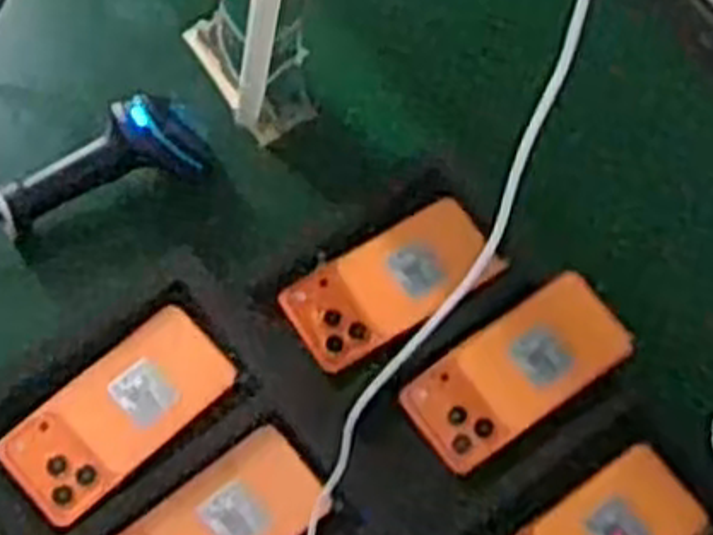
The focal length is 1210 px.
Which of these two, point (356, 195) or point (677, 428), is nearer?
point (677, 428)

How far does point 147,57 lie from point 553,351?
41.9 cm

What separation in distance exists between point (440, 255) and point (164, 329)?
221 mm

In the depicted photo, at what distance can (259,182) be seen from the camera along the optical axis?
946 mm

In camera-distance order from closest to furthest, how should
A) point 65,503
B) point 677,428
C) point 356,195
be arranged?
point 65,503 → point 677,428 → point 356,195

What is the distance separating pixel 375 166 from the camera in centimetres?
98.2

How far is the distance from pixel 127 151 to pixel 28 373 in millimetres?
182

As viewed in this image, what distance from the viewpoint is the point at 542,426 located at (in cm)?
87.7

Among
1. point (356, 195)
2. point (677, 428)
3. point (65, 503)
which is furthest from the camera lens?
point (356, 195)

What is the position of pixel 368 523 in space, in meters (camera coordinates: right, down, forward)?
(0.008, 0.171, 0.812)

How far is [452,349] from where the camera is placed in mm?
901

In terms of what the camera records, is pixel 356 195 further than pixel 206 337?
Yes

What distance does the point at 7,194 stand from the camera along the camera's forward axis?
0.890 m

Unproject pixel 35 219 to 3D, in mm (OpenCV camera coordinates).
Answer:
(-245, -36, 904)

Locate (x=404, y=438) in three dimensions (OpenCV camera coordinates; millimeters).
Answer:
(34, 123, 873)

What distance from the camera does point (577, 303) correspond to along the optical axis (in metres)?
0.901

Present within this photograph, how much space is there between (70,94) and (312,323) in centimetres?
29.6

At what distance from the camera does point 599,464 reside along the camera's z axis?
87.0 centimetres

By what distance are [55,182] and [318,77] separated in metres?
0.234

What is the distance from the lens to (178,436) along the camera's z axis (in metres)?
0.825

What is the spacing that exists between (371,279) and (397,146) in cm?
12.1

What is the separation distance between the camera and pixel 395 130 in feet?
3.184

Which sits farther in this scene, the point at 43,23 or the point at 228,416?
the point at 43,23
